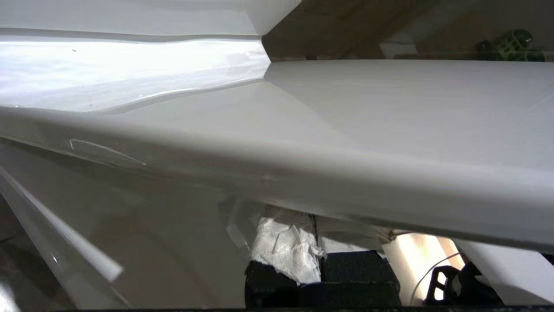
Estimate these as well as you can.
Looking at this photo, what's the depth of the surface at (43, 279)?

Approx. 52.8 cm.

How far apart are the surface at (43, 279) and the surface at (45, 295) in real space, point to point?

Approx. 3.0 cm.

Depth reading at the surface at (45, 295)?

Approx. 52.7 cm.

